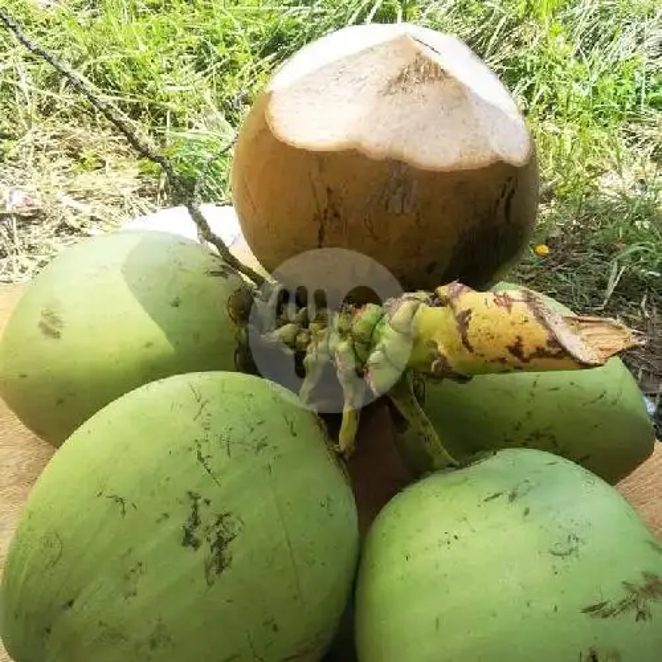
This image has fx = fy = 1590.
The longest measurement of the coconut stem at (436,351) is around 19.8 cm.
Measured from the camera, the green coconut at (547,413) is 98.2 cm away.
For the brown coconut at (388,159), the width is 17.9 cm.
